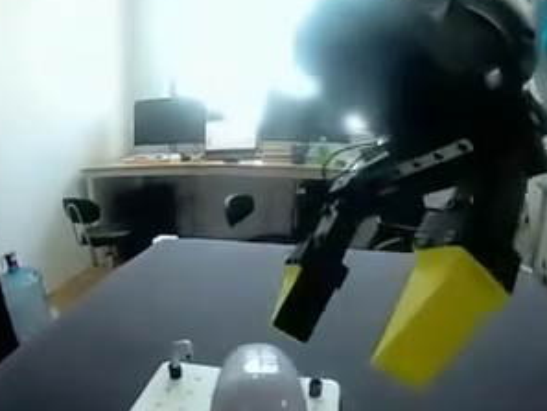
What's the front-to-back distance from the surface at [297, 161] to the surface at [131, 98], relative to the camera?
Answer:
0.63m
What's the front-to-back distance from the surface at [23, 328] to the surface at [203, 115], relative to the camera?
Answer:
1.00m
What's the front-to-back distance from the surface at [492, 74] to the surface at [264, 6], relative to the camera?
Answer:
2.30m
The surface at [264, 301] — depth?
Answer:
0.45m
